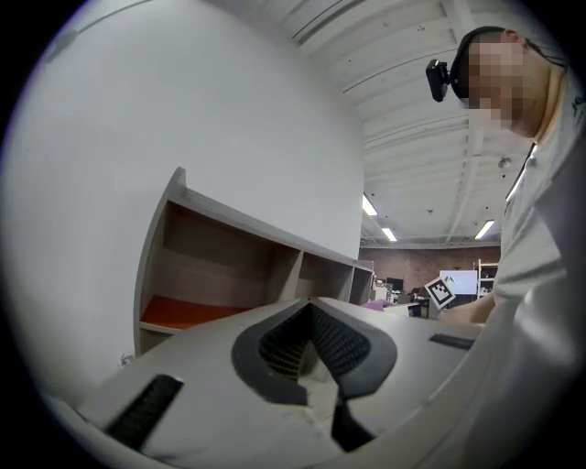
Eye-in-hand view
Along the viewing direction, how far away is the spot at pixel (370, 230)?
4.04 meters.
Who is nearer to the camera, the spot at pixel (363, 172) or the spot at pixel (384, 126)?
The spot at pixel (363, 172).
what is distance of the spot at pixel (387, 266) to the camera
4.33 meters.
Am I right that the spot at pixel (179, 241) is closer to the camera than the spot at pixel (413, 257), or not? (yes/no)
Yes.
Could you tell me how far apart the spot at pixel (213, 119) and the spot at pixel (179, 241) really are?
0.37 meters.
